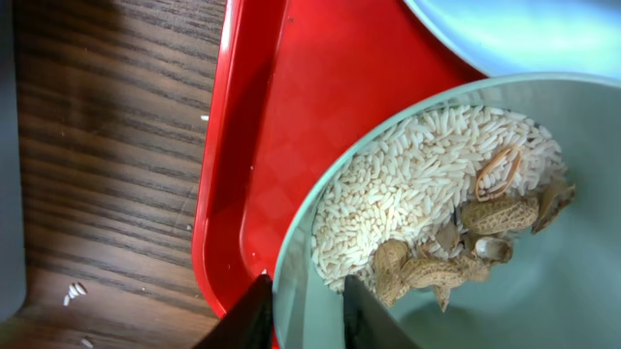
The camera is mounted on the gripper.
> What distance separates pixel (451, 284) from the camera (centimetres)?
about 11.9 centimetres
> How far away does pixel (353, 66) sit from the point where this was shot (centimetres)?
about 11.2 centimetres
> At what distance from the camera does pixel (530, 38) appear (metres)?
about 0.104 metres
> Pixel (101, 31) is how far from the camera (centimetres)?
about 11.1 centimetres
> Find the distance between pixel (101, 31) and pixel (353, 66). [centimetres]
about 9.1 centimetres
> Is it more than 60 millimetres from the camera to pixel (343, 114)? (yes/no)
yes
